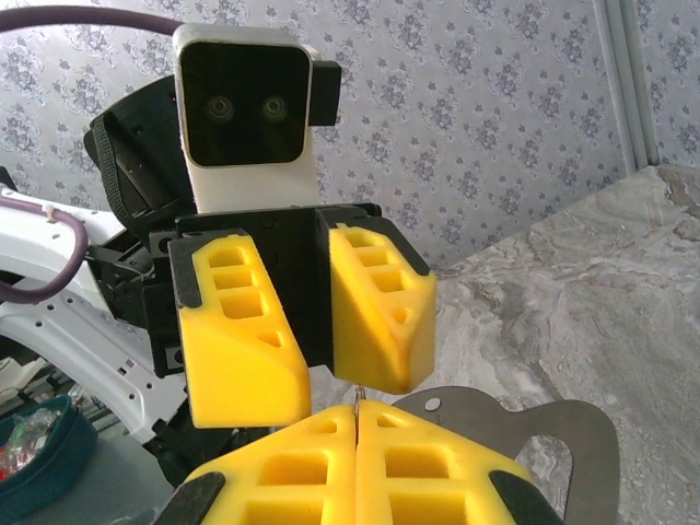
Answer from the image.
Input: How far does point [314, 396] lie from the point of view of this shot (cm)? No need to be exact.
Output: 60 centimetres.
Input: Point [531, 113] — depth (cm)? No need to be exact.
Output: 71 centimetres.
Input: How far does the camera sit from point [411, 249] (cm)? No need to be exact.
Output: 15 centimetres.
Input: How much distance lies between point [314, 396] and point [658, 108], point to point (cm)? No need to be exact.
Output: 70 centimetres.
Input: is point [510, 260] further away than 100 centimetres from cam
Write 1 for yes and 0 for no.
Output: 0
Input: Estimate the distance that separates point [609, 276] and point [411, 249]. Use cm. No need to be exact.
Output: 49 centimetres.
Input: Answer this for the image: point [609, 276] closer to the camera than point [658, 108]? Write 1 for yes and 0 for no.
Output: 1
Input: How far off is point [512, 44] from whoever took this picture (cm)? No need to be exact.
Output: 66 centimetres.
